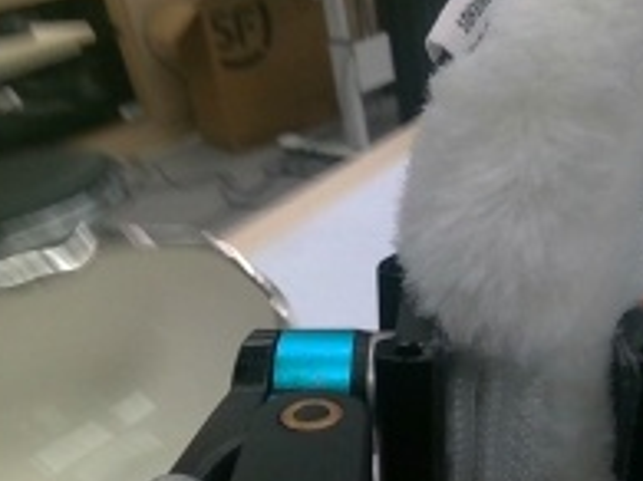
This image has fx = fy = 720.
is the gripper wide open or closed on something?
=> closed on something
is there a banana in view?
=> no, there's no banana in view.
How far is the spot near (545,186) located from pixel (334,60)? I need it in m. Roughly is fine. Digits only.
=> 2.4
What's the distance between pixel (212,51) and the spot near (54,383)? I need it in m. Roughly is fine. Digits only.
=> 2.4
From where this photo was taken, how far away is the spot near (54,383)? I need it in m. Roughly is fine. Digits only.
=> 0.3
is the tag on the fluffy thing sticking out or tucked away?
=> sticking out
